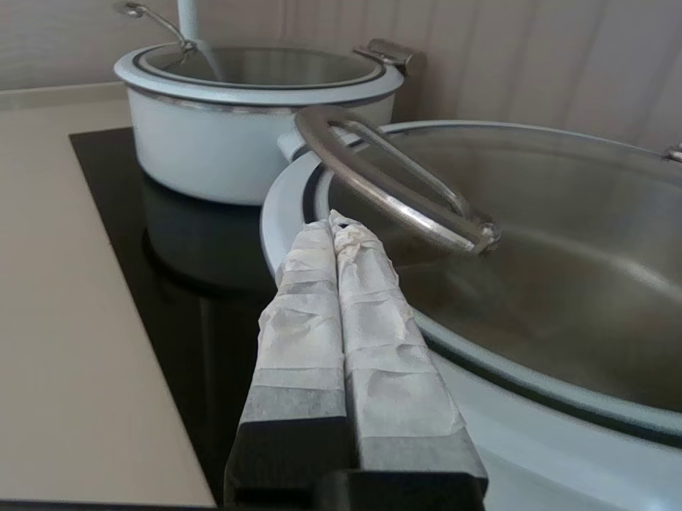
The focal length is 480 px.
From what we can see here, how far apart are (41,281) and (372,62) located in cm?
45.4

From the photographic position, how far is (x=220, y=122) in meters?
0.45

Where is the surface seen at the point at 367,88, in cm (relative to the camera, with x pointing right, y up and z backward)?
(2.7, 17.4, -49.8)

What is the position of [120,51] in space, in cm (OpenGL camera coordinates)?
(-40.9, 37.8, -83.8)

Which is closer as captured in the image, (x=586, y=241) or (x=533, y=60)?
(x=586, y=241)

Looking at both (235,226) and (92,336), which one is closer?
(92,336)

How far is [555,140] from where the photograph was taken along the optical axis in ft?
1.35

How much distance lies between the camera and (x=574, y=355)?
349mm

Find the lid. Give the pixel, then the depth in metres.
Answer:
(558, 285), 0.398 metres

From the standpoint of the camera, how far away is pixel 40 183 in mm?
535

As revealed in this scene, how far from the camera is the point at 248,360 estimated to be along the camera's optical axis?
32.2 cm

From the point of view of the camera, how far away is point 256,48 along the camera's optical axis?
2.280 feet

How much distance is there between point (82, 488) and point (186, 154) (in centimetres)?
34.2

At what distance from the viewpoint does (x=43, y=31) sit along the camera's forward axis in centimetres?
75.8

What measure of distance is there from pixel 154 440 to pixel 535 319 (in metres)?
0.28

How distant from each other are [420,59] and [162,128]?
1.156ft

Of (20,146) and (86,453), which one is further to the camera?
(20,146)

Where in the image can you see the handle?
(388, 185)

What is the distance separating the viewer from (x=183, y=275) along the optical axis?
0.40 meters
